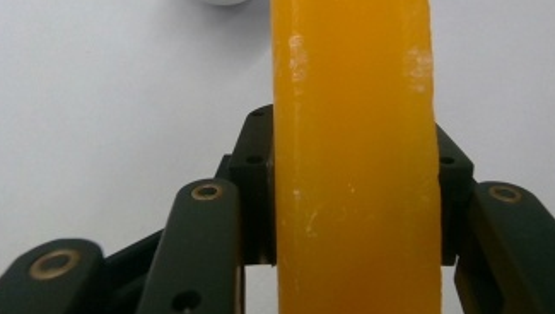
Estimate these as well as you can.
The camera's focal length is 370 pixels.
<question>What is the depth value of the orange soap bar at (350,145) (m)?</question>
<answer>About 0.074 m.</answer>
<question>How far is the surface at (420,31) from where the picture was taken (m)?</question>
<answer>About 0.075 m.</answer>
<question>how much behind the surface at (349,33) is the surface at (154,168)
Measure in m.</question>
<answer>About 0.163 m.</answer>
<question>Depth estimate for the surface at (81,91), please. Measure in m.</question>
<answer>About 0.257 m.</answer>
<question>how far between the orange soap bar at (350,145) and the surface at (154,168)
Measure in m.</question>
<answer>About 0.187 m.</answer>
<question>The surface at (335,209) and the surface at (543,185): how much farther off is the second one (m)?</question>
<answer>About 0.129 m.</answer>
<question>What's the distance from my viewpoint to the surface at (127,277) (m)?</question>
<answer>About 0.072 m.</answer>
<question>Find the real distance, not the image one, between the surface at (335,209) and the surface at (349,33). Measure in m.</question>
<answer>About 0.036 m.</answer>
